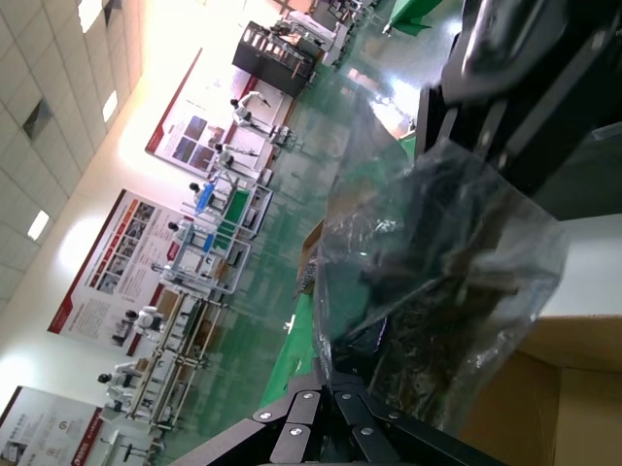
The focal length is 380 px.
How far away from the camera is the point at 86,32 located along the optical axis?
4.969 meters

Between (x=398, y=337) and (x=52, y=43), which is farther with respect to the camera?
(x=52, y=43)

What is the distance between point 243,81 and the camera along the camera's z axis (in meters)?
7.437

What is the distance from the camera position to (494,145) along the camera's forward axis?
0.588 feet

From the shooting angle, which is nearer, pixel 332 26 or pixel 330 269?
pixel 330 269

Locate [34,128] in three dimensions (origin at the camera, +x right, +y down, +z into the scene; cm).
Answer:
(-346.1, -130.1, 476.5)

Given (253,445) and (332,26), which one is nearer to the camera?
(253,445)

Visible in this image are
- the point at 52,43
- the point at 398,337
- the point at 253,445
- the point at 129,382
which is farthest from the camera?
the point at 129,382

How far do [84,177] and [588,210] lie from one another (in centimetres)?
762.1

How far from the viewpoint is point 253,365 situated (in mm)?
3851

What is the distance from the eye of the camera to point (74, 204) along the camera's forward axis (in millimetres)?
6565

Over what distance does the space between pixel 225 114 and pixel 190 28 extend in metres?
1.820

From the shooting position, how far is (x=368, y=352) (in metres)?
0.160

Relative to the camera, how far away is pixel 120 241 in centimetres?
649.9

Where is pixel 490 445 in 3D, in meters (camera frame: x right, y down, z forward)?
(0.174, 0.205, 0.361)

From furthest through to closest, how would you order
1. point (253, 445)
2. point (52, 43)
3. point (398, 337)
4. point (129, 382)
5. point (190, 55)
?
point (190, 55) → point (129, 382) → point (52, 43) → point (398, 337) → point (253, 445)

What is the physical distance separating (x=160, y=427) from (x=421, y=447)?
6.862 meters

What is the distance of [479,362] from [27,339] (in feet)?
25.109

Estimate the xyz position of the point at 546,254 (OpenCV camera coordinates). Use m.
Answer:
(0.108, 0.011, 0.171)

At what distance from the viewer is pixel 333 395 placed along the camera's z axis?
130mm

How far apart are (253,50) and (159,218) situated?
3545 mm

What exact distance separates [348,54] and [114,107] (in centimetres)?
416.8

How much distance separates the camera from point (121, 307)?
250.50 inches
